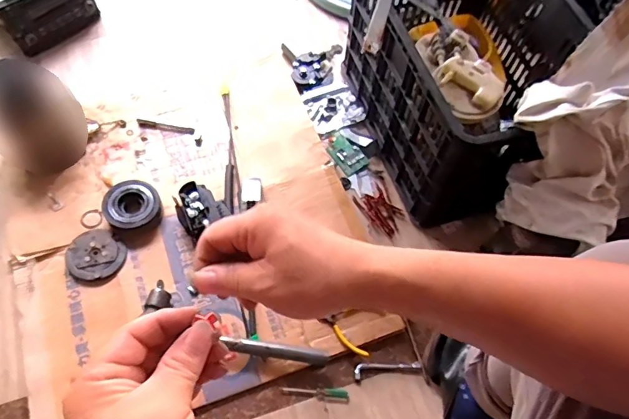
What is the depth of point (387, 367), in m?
0.780
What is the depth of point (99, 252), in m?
0.809
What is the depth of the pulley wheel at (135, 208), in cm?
84.8
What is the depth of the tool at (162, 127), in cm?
95.3
